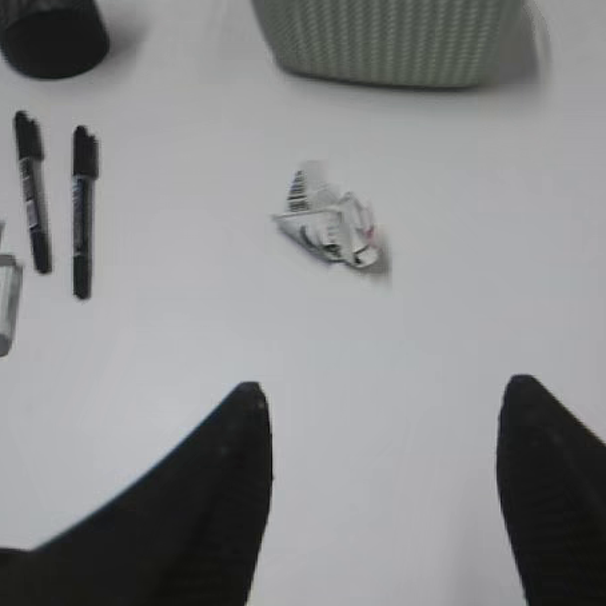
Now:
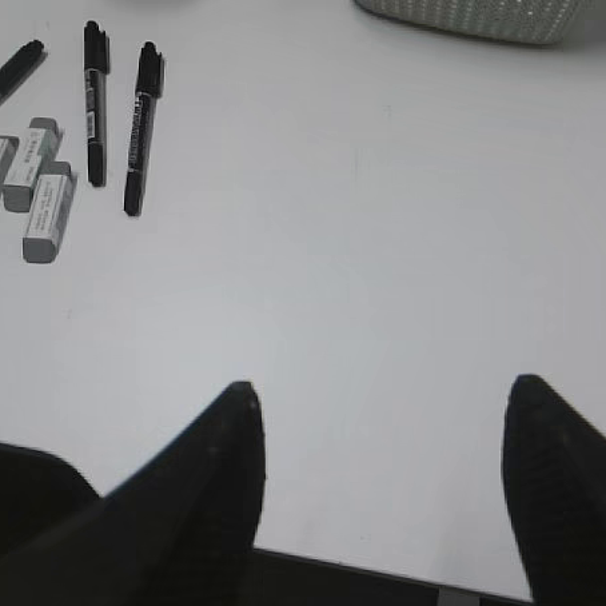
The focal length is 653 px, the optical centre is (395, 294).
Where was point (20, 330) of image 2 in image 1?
out of view
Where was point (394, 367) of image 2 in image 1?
[358, 417]
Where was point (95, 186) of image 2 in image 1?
[42, 273]
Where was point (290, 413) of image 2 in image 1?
hidden
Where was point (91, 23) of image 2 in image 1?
[20, 113]
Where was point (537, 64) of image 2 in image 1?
[461, 106]
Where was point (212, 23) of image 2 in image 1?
[143, 99]
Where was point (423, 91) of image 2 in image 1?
[356, 143]
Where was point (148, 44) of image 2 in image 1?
[80, 128]
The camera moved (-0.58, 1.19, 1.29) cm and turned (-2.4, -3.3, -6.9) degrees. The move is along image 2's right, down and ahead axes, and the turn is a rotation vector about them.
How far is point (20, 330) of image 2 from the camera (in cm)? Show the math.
In image 1: out of view, so can't triangulate
Depth ≈ 34.6 cm
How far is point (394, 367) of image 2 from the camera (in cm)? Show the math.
In image 1: (358, 417)
Lens distortion: small
Corrected for the turn = (358, 417) rotated by (2.4, 3.3, 6.9) degrees = (383, 386)
Disparity in y = 386 - 367 = 19 px
Pixels from centre = 386 - 294 = 92 px
Depth = (focal length * move down - pixels from centre * move ahead) / disparity = (653 * 1.19 - 92 * 1.29) / 19 = (777.07 - 118.68) / 19 = 658.39 / 19 = 34.7 cm
